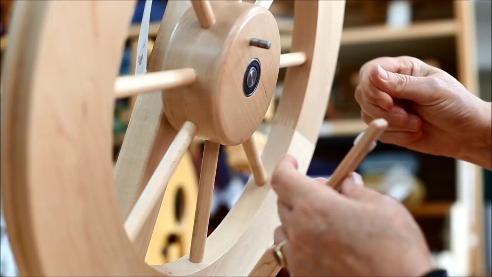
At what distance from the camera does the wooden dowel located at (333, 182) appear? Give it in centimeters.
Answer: It's 67.5 centimeters away.
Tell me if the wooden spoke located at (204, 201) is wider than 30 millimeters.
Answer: no
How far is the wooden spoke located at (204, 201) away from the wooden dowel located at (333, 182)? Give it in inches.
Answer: Roughly 5.3 inches in a straight line.
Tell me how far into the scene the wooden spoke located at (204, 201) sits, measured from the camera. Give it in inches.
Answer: The wooden spoke located at (204, 201) sits about 29.1 inches away.
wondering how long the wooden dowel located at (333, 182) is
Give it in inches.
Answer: 6.7 inches, roughly.
